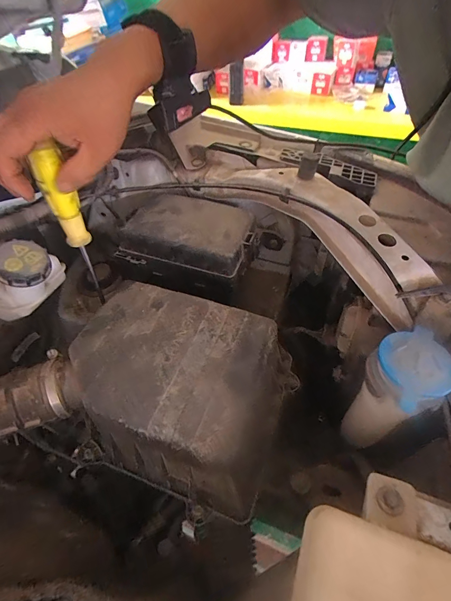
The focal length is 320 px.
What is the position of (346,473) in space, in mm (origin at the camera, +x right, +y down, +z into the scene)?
(156, 223, 407)

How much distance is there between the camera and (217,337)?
0.341 m

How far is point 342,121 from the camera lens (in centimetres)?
125.7

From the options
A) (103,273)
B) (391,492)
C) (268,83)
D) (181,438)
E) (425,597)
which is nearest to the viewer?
(425,597)

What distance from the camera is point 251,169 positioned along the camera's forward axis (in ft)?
1.580

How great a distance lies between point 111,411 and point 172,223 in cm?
26.5

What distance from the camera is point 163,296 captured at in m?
0.381

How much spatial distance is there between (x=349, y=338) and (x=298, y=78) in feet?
4.739

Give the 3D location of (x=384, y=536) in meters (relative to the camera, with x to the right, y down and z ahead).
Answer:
(0.097, 0.144, 0.193)

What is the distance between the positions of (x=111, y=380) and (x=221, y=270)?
0.194m

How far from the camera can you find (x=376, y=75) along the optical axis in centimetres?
134.0

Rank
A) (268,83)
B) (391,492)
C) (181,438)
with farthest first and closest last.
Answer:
(268,83)
(181,438)
(391,492)

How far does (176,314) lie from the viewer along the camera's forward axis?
0.359 metres

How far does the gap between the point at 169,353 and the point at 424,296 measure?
0.833 ft

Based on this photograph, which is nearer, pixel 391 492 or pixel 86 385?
pixel 391 492

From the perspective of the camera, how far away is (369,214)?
0.364 metres

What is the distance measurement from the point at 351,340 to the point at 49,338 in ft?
1.851

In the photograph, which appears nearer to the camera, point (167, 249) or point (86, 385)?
point (86, 385)

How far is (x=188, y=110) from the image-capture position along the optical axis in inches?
13.64

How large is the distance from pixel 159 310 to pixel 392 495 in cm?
27.2

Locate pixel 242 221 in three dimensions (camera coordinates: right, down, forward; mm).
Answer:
(24, -111, 445)

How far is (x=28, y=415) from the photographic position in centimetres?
31.5
